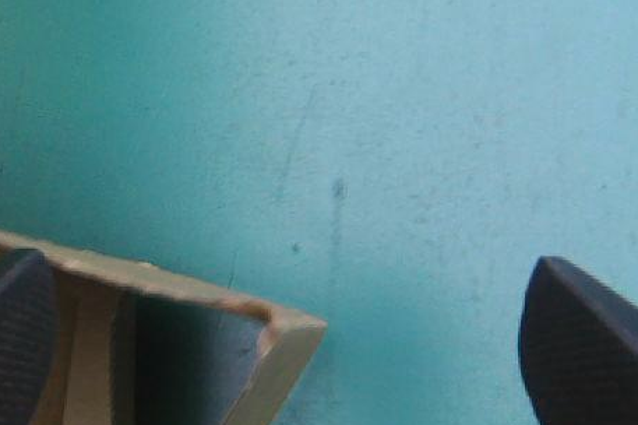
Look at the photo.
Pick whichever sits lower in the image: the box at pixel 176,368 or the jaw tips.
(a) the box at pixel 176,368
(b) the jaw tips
(a)
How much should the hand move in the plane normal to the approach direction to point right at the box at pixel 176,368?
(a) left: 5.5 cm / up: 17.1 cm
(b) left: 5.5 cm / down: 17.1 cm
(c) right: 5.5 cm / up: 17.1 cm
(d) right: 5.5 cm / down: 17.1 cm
(b)
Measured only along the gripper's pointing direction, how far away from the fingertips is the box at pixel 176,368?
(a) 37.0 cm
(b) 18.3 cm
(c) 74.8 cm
(b)
